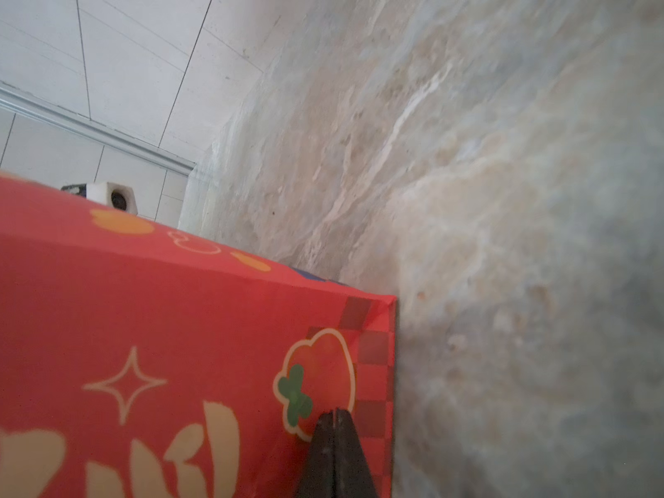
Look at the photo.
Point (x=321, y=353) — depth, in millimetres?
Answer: 92 millimetres.
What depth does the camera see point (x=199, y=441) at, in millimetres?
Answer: 62 millimetres.
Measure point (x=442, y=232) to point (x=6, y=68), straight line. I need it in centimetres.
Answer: 71.6 centimetres.
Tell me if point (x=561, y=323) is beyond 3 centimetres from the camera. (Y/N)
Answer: Y.
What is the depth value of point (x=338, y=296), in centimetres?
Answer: 9.7 centimetres.
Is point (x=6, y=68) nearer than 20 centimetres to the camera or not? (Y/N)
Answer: N.
